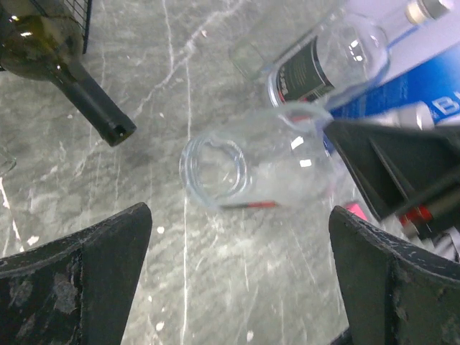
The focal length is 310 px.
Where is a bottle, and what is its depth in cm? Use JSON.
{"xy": [26, 32], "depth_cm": 24.0}
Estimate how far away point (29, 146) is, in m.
0.283
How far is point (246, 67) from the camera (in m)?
0.431
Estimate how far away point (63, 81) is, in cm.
25.9
